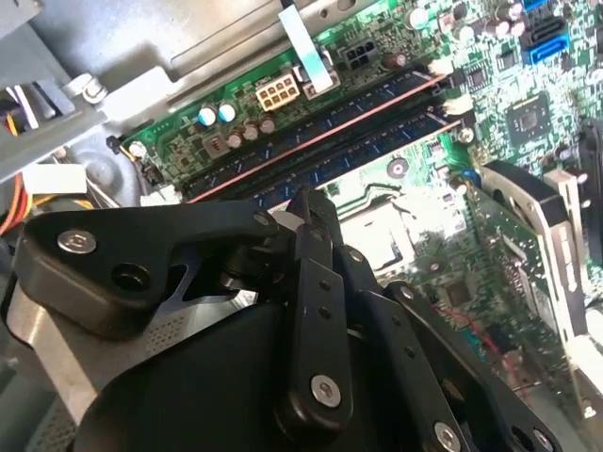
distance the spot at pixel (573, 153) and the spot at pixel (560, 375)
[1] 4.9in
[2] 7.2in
1
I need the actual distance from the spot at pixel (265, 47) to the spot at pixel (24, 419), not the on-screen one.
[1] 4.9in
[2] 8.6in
2
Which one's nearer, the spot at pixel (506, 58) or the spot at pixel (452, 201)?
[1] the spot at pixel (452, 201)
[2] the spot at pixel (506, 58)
2
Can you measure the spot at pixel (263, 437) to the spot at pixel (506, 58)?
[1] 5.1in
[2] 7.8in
2
